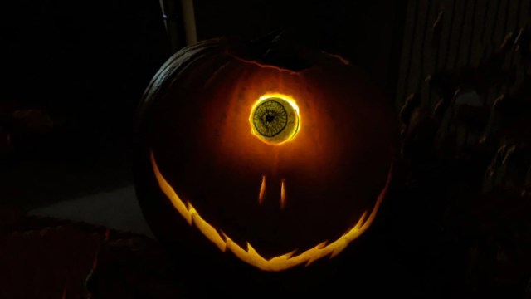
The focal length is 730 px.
The glowing eye is how far from the camera? Use a full sentence.
The glowing eye is at a depth of 33.4 inches.
Give me the range from the camera to the carved pumpkin @ (x=262, y=153). Use a full sentence.
The depth of the carved pumpkin @ (x=262, y=153) is 33.9 inches.
Depth estimate for pixel (x=311, y=189), please. Use a full sentence.
The range from the camera to pixel (x=311, y=189) is 34.6 inches.
Which is farther from the spot the photo was taken from, pixel (x=26, y=241) or pixel (x=88, y=61)? Use a full sentence.
In terms of distance to the camera, between pixel (x=26, y=241) and pixel (x=88, y=61) the larger belongs to pixel (x=88, y=61).
Report the point-to-point distance between the glowing eye @ (x=275, y=119) and the carved pumpkin @ (x=262, y=153). Use a full sentence.
distance from the glowing eye @ (x=275, y=119) to the carved pumpkin @ (x=262, y=153) is roughly 1.7 inches
Tell me how far it is between pixel (x=337, y=100) and pixel (x=88, y=61). Use a full sentence.
As the crow flies, pixel (x=337, y=100) to pixel (x=88, y=61) is 19.5 inches.
